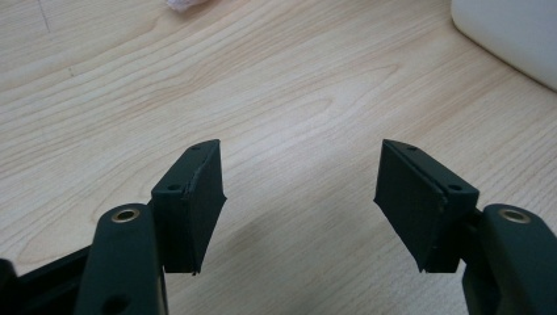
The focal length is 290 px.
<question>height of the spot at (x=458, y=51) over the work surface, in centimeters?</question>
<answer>0.0</answer>
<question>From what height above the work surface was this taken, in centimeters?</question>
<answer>11.3</answer>
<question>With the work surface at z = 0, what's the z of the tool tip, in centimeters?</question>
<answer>1.7</answer>
